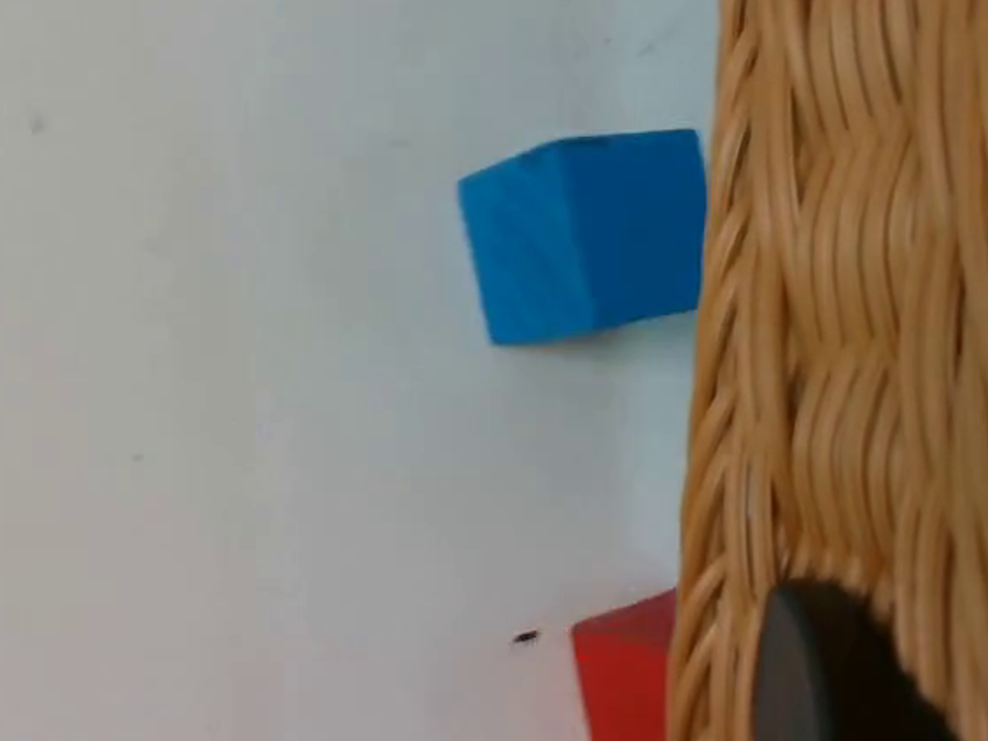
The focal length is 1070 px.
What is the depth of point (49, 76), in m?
0.262
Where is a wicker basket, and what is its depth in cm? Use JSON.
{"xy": [868, 417], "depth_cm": 10.4}
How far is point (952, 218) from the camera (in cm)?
9.4
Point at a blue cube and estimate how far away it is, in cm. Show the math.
Position in the image: (587, 228)
Opposite edges: (572, 138), (612, 327)
Size in the image = sqrt((612 - 572)^2 + (327 - 138)^2) = 193 px
Real size ≈ 5.1 cm
Depth = focal length * real size / size in the image = 1070 * 5.1 / 193 = 28.3 cm
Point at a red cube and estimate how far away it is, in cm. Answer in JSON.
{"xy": [622, 649], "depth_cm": 30.1}
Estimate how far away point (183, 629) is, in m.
0.266
